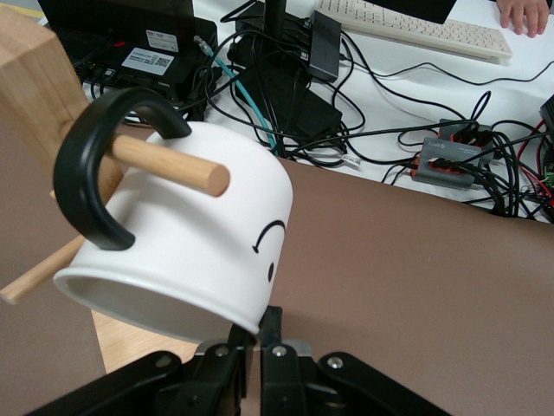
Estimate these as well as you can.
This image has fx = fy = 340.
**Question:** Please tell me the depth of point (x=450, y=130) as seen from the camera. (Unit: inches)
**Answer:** 22.2

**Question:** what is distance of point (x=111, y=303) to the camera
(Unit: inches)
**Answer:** 6.8

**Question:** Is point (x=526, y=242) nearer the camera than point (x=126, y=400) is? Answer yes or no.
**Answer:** no

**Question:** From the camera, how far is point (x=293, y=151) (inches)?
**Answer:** 21.0

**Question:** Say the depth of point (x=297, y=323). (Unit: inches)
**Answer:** 15.9

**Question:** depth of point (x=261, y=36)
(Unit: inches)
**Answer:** 23.2

